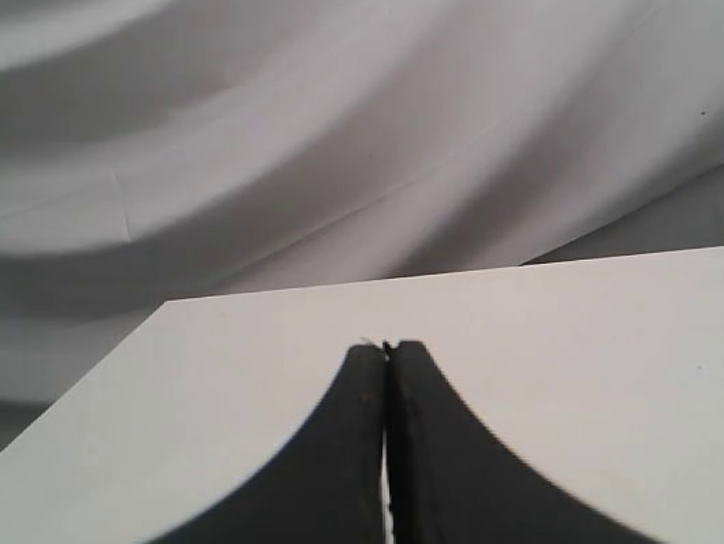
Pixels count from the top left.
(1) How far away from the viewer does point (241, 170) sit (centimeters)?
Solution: 78.7 centimeters
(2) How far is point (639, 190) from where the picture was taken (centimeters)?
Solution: 73.7 centimeters
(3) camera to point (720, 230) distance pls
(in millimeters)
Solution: 757 millimeters
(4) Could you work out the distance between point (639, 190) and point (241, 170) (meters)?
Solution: 0.453 meters
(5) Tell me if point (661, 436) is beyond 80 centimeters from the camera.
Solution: nope
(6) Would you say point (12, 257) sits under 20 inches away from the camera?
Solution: nope
